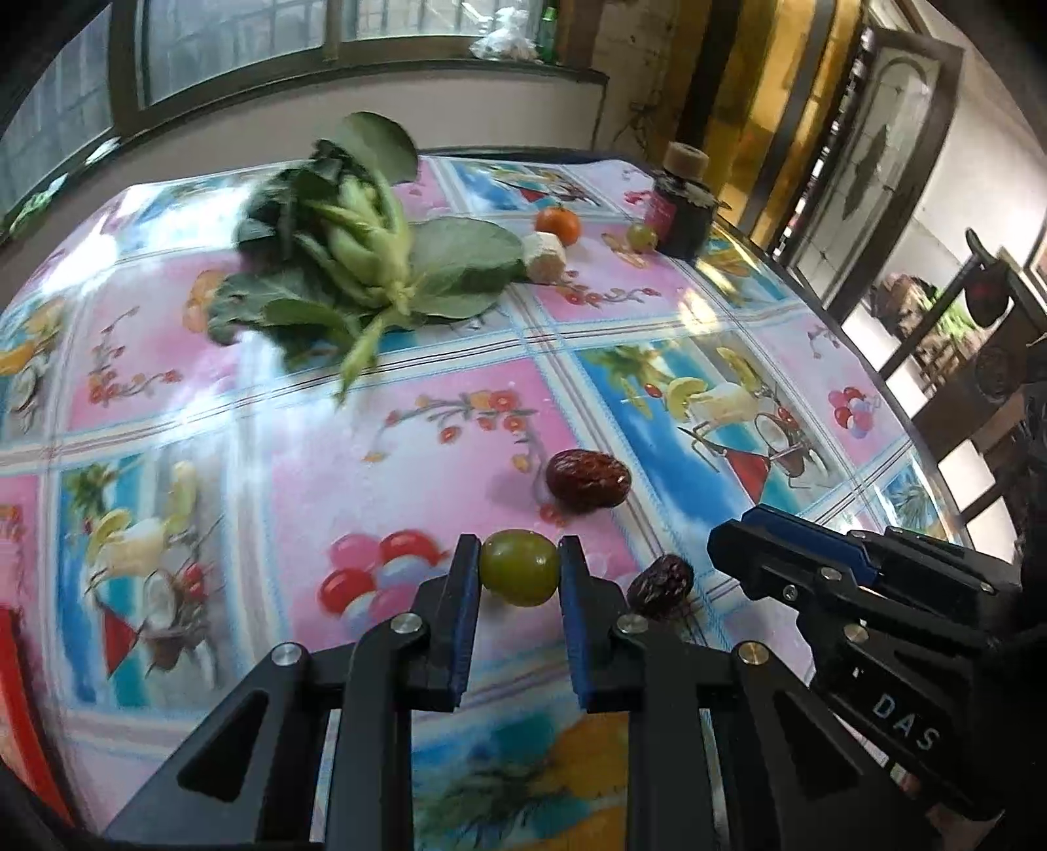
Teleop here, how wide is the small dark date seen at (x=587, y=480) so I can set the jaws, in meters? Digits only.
0.021
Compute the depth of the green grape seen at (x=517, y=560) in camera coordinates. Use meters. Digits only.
0.103
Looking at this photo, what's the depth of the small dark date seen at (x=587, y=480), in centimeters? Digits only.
13.5
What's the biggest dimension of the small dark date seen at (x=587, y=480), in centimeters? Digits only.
3.0
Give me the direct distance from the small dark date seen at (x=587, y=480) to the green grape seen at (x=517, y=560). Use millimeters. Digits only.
43
